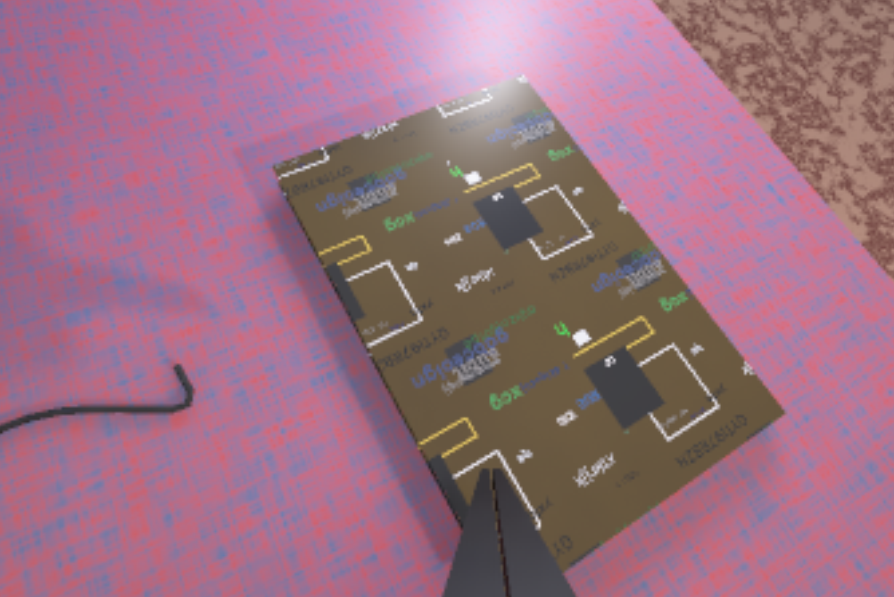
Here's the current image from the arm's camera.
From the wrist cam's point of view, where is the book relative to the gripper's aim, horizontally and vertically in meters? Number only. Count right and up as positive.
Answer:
(+0.022, +0.010)
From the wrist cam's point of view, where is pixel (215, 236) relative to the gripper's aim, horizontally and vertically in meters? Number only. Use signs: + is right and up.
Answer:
(-0.118, +0.037)
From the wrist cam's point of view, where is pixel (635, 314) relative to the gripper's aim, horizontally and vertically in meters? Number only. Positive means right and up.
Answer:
(+0.073, +0.008)
